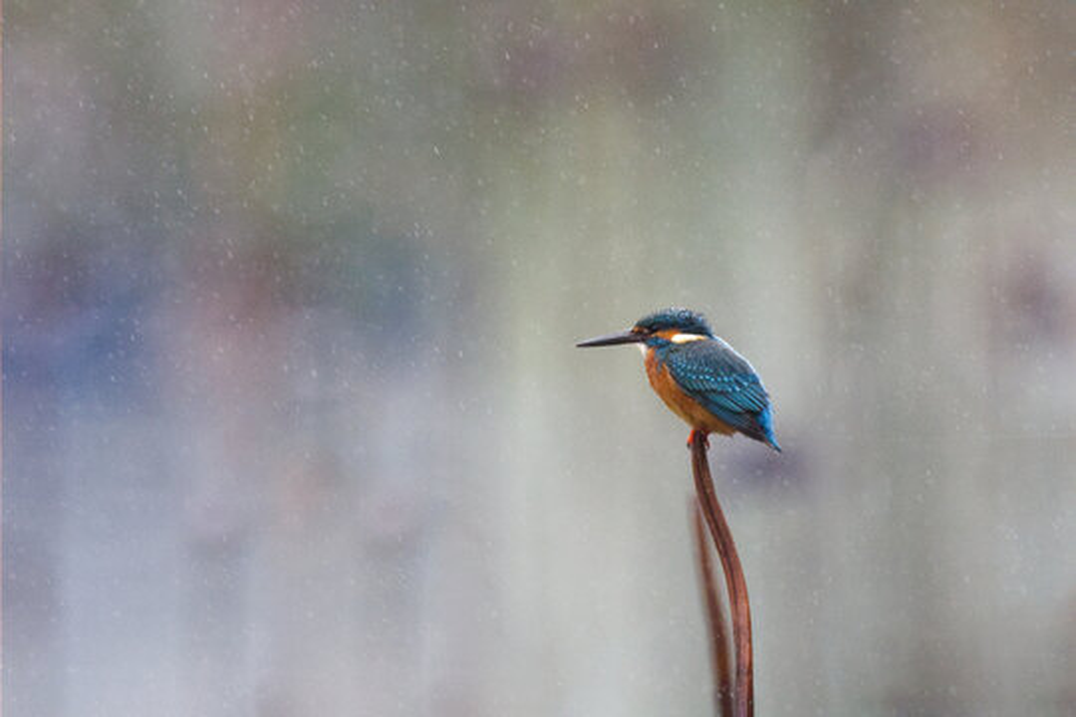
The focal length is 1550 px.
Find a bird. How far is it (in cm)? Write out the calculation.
Pixel: (698, 375)
Endpoints: (636, 323), (780, 447)
Size in pixels = √((780 - 636)² + (447 - 323)²) = 190 px
Actual size ≈ 11.4 cm
Depth = focal length · actual size / size in pixels = 1550 · 11.4 / 190 = 93.0 cm
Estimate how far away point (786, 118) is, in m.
1.105
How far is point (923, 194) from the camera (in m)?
1.095
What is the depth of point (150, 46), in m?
1.099
